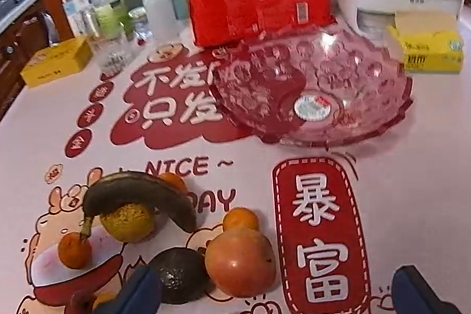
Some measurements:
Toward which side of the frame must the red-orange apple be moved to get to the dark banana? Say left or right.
left
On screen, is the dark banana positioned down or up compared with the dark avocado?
up
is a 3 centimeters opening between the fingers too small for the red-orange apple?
yes
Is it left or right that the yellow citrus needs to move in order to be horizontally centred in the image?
right
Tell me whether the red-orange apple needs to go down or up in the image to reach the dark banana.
up
